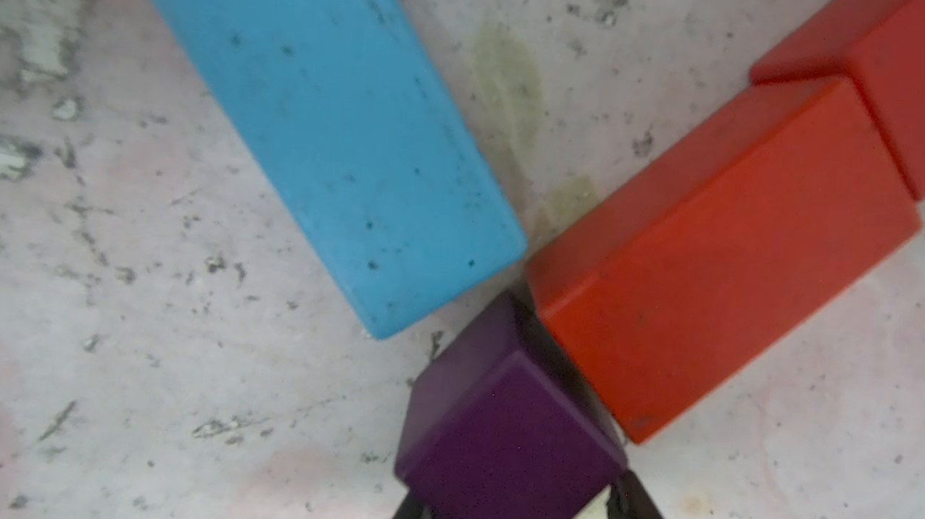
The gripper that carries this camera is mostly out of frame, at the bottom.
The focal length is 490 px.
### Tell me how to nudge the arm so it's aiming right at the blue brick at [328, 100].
To line the gripper up with the blue brick at [328, 100], it should move 28 mm left and 72 mm up.

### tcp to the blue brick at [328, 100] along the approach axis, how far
In the pointing direction, the distance still to close between the jaws and the blue brick at [328, 100] is 6 mm.

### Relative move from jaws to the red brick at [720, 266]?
The three-part move needed to put the fingertips on the red brick at [720, 266] is 32 mm right, 47 mm up and 5 mm forward.

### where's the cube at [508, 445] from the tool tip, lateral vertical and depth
Relative to the jaws and in their own frame, the cube at [508, 445] is 3 mm left, 21 mm up and 5 mm back.

